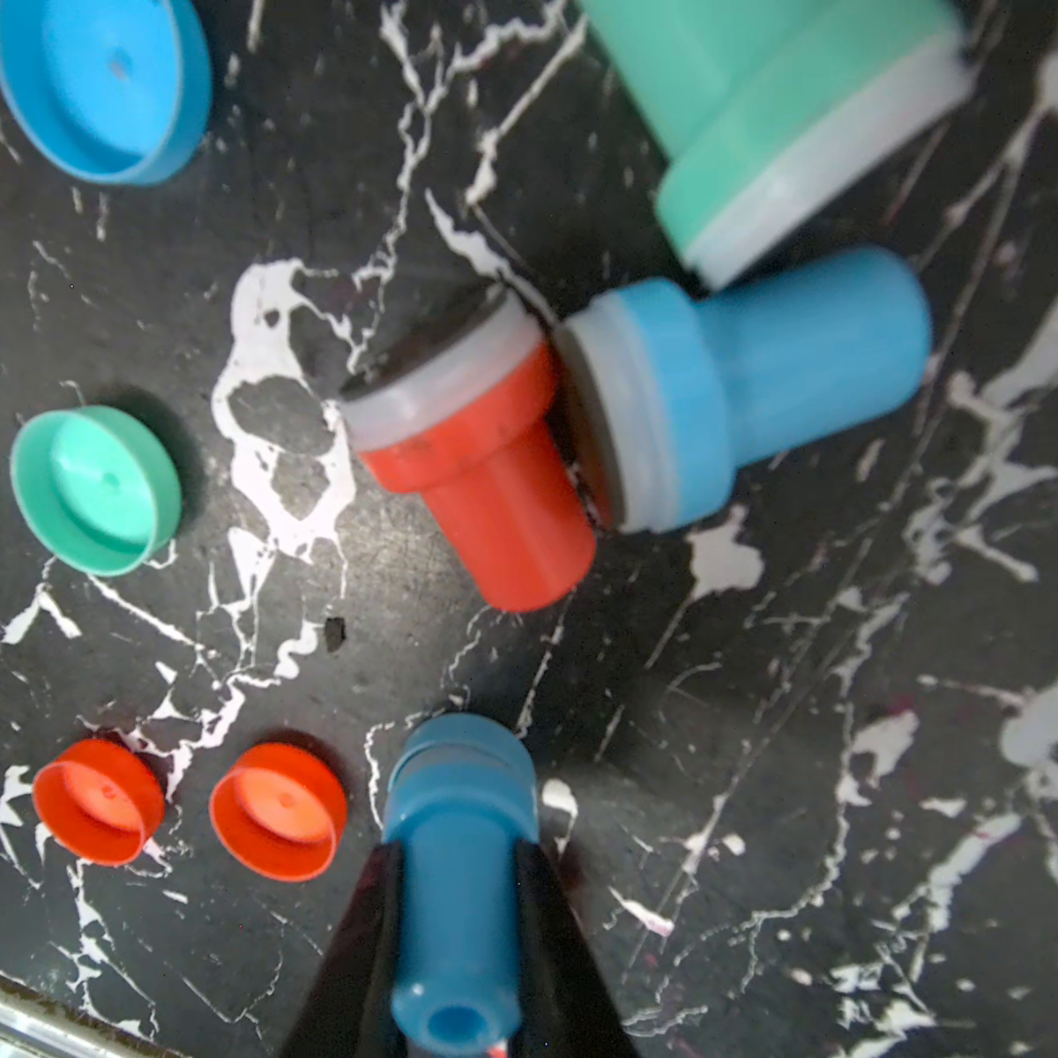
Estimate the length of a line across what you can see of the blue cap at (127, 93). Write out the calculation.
Actual size ~ 2.7 cm
Edge pixels: (3, 93), (212, 93)
Size in the image = 212 - 3 = 209 px
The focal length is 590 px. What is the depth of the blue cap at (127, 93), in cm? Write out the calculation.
Distance = focal length * actual size / size in the image = 590 * 2.7 / 209 = 7.6 cm
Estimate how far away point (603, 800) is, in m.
0.108
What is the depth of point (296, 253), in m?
0.085
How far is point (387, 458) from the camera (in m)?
0.067
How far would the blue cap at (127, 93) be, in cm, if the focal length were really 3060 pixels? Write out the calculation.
Distance = focal length * actual size / size in the image = 3060 * 2.7 / 209 = 39.5 cm
